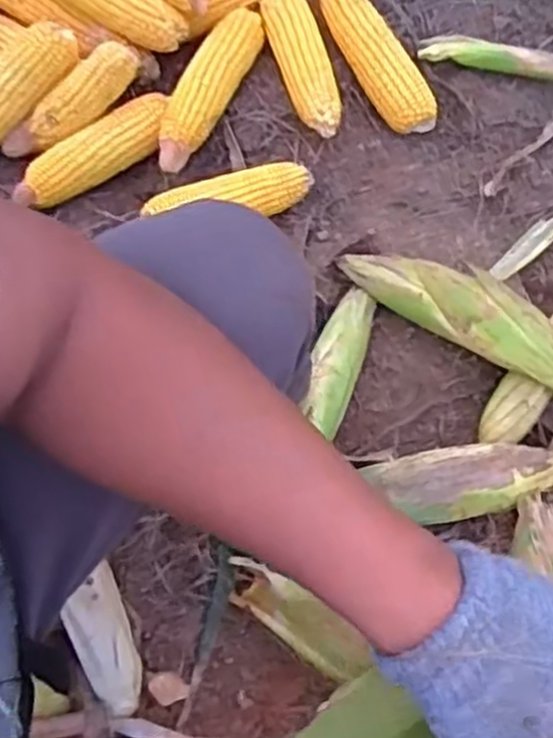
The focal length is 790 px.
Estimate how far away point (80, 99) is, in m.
0.849
